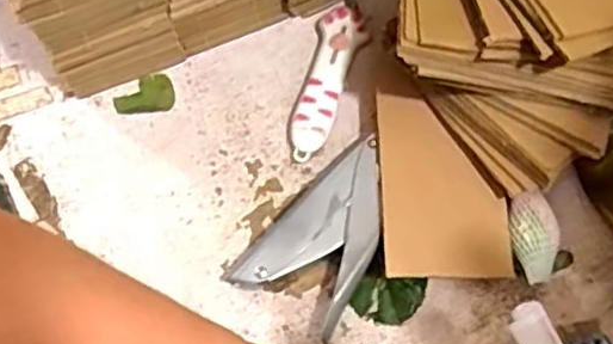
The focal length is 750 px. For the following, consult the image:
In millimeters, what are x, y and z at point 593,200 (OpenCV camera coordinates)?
(188, 18, 491)

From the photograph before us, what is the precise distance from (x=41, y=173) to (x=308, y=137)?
184mm

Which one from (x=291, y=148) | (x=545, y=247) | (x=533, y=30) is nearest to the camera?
(x=533, y=30)

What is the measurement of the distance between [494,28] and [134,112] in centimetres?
25.5

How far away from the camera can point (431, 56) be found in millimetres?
430

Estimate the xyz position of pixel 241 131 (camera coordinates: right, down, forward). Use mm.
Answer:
(-46, -28, 524)

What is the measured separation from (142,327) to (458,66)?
23.0 centimetres

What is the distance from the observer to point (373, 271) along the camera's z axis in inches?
18.85

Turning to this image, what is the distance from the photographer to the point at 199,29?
1.705ft

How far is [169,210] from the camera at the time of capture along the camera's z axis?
50.4 cm

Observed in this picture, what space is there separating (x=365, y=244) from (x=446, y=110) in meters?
0.099

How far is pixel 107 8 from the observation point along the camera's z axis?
0.459 meters

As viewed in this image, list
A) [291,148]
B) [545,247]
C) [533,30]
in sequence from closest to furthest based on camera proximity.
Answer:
[533,30] < [545,247] < [291,148]

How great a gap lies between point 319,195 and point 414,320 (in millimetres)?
100

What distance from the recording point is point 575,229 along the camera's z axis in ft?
1.622

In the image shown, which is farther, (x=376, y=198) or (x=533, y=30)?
(x=376, y=198)

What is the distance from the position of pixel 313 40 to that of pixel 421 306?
204mm

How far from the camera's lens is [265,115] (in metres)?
0.527

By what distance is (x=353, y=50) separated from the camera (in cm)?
53.2

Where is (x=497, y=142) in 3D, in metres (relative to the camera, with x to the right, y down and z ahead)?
(0.119, -0.018, 0.465)

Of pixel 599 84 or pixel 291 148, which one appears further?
pixel 291 148

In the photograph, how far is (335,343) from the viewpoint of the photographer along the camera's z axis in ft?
1.542
